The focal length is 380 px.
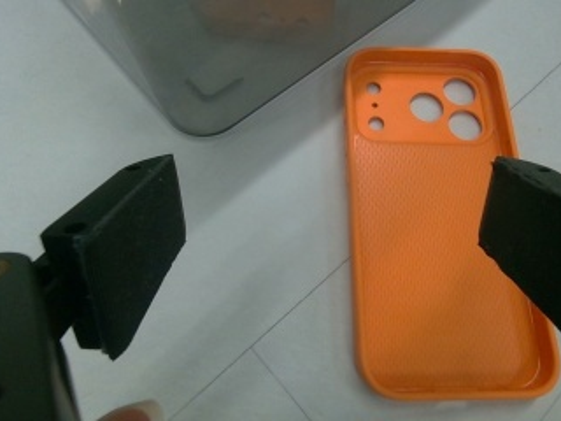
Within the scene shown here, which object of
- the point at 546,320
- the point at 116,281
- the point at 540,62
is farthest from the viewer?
the point at 540,62

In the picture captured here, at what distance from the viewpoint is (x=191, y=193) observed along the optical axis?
171 millimetres

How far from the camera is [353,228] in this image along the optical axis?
6.23 inches

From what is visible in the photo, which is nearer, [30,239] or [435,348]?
[435,348]

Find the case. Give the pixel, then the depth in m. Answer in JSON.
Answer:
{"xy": [439, 237], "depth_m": 0.159}

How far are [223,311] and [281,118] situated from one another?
92 millimetres

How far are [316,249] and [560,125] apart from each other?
0.455ft

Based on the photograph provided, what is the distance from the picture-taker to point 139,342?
0.489 ft

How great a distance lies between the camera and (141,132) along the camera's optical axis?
182 millimetres

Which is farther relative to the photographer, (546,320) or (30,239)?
(30,239)

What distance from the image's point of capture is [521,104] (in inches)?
7.25

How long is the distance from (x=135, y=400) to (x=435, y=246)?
5.17 inches

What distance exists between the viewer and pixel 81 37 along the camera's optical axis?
0.203 meters

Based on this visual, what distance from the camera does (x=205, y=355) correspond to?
0.147 m

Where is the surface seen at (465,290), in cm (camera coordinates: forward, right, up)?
(15.1, 7.6, -3.3)

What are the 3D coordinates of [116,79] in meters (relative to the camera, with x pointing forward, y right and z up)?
(0.193, -0.080, 0.064)

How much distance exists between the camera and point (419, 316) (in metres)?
0.148

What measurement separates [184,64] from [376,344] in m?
0.125
